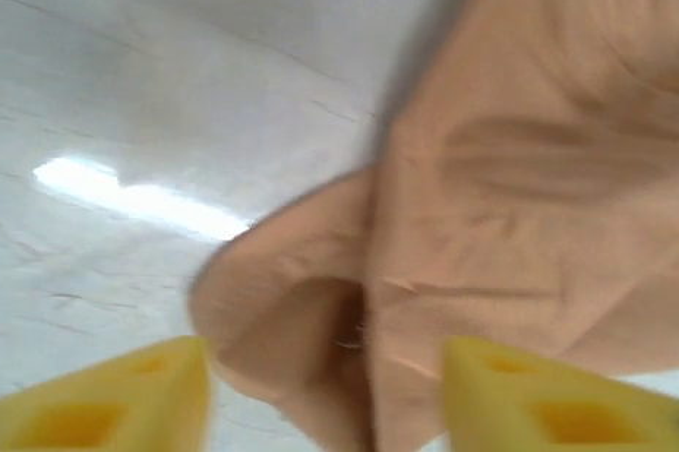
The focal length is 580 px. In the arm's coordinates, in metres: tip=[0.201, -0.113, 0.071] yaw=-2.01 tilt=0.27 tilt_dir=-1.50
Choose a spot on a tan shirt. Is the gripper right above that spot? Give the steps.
Tan shirt: pixel (343, 353)
Spot straight below the gripper: (270, 225)
Gap right in the picture: about 0.019 m
Gap up in the picture: about -0.040 m
Picture right, in the arm's axes = (cos(yaw), sin(yaw)) = (cos(-2.01), sin(-2.01)) = (-0.425, -0.905)
Picture up, in the arm's axes = (-sin(yaw), cos(yaw)) = (0.905, -0.425)
Move = gap right * picture right + gap up * picture up = 0.019 * (-0.425, -0.905) + (-0.040) * (0.905, -0.425) = (-0.044, 0.000) m
New position = tip + move = (0.201, -0.113) + (-0.044, 0.000) = (0.157, -0.113) m
Distance to move = sqrt((-0.044)^2 + 0.000^2) = 0.044 m
Lined up (within 0.02 m)? 0.044 >= 0.02, so no
